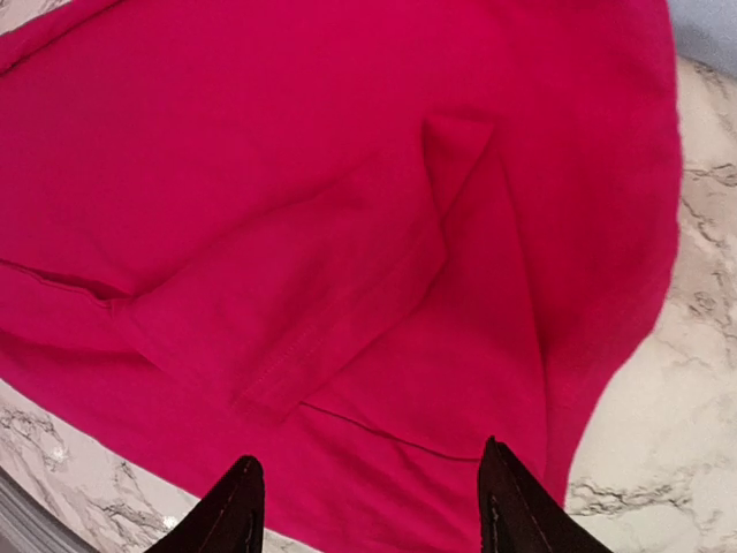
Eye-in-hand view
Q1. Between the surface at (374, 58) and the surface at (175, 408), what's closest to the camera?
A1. surface at (374, 58)

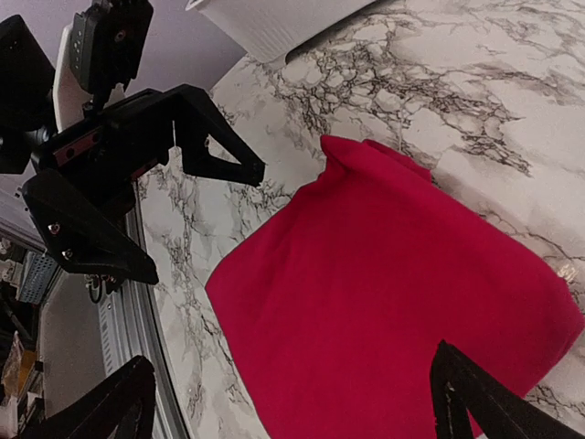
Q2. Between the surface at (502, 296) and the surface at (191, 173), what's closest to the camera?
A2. surface at (502, 296)

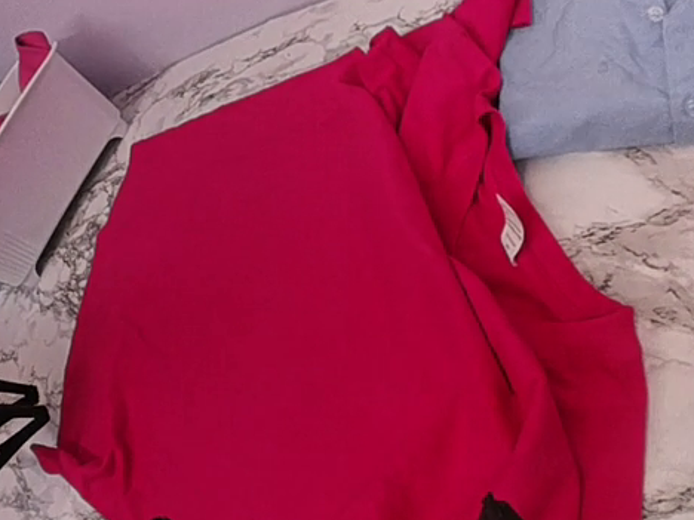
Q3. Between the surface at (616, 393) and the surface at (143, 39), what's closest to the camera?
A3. surface at (616, 393)

